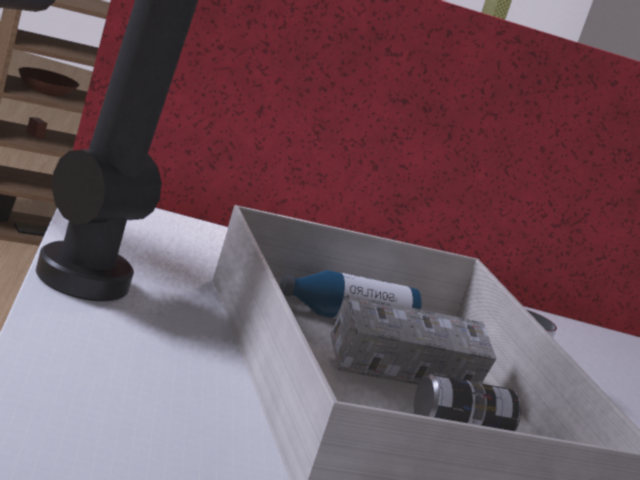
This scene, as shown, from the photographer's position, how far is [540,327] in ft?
5.321

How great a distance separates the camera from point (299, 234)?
1764 millimetres

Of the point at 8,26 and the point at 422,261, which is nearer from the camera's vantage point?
the point at 422,261

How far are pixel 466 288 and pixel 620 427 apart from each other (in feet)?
1.636

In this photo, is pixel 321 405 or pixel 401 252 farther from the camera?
pixel 401 252

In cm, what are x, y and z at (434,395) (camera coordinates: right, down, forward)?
(14.0, 19.1, 145.6)

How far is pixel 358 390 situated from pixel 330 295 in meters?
0.214

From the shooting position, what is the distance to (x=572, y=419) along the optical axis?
1.501m

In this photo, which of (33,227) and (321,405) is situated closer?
(321,405)

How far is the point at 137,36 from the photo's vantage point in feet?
4.803

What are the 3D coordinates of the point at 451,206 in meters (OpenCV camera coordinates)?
(0.236, -0.060, 2.131)

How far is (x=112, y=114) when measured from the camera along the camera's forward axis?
4.913 ft

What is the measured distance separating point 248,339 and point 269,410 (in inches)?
6.37

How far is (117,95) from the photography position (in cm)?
149.0

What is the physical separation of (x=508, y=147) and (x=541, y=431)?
26.86 inches

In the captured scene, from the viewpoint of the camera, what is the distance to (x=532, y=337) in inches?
64.44

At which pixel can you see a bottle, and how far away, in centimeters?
(338, 285), 171.7 centimeters

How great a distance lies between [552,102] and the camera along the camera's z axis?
208.3 centimetres
